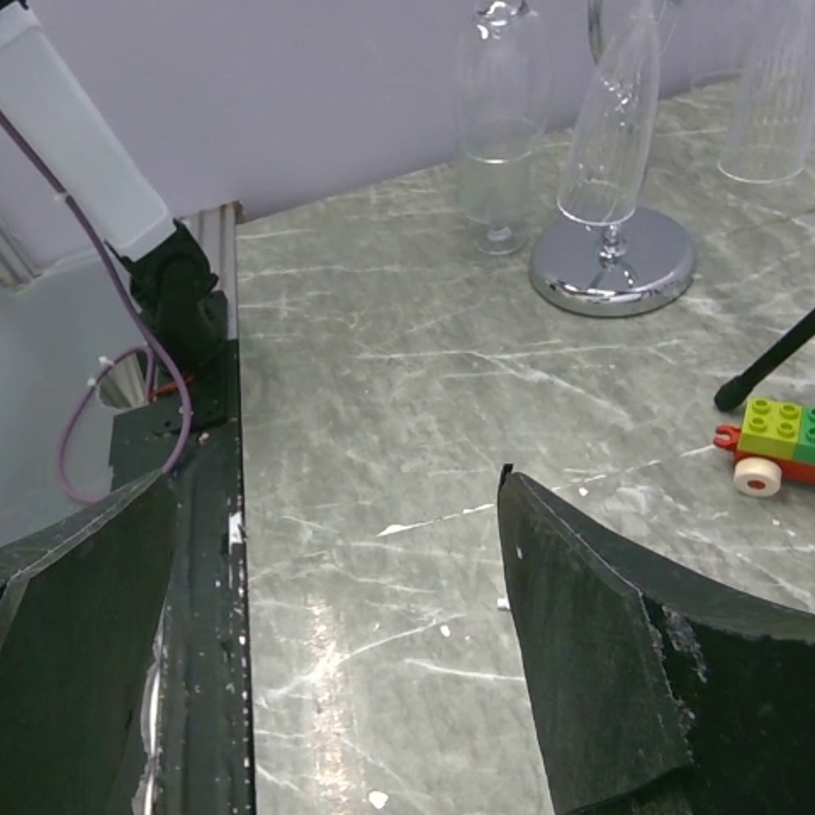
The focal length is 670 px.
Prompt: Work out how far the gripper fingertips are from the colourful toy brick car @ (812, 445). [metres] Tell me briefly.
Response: The distance separating the colourful toy brick car @ (812, 445) from the fingertips is 0.388 m.

